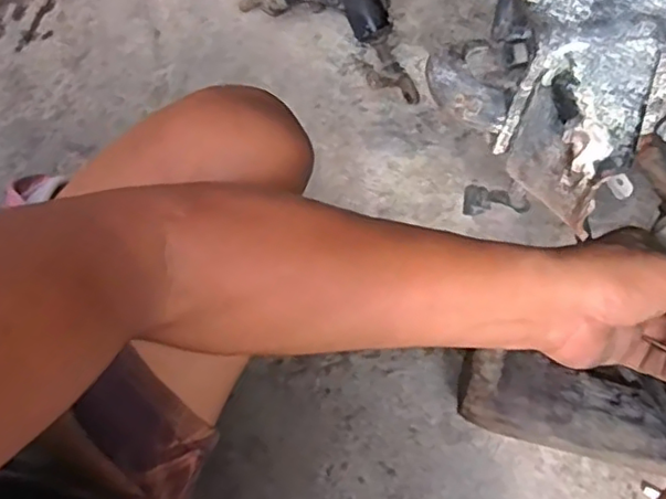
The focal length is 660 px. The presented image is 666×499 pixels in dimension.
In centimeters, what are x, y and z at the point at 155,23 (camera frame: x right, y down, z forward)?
(-24.7, -31.5, 88.3)

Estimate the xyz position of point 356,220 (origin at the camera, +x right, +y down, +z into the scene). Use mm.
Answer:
(13, -17, 355)

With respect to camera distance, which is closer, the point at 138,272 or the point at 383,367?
the point at 138,272

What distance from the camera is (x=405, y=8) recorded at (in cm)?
87.6

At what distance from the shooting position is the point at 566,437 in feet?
2.279

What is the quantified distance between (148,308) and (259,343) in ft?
0.210

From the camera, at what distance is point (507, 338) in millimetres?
385

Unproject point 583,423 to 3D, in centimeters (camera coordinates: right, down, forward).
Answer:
(24.9, 16.7, 68.7)

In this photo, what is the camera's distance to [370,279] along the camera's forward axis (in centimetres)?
35.2

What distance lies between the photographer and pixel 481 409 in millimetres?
688

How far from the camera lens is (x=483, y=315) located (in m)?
0.371

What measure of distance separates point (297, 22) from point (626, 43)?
0.626 metres

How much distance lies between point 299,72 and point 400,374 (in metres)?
0.394

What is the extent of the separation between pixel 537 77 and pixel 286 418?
0.513 metres

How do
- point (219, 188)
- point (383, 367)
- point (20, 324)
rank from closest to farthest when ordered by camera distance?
point (20, 324) → point (219, 188) → point (383, 367)

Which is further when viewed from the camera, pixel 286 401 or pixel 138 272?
pixel 286 401

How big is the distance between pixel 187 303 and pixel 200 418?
0.514 feet

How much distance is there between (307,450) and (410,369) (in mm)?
138

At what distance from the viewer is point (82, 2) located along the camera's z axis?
0.909 meters

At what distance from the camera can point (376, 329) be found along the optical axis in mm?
365

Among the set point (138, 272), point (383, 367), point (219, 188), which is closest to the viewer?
point (138, 272)

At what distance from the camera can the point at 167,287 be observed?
0.318m

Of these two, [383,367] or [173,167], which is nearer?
[173,167]
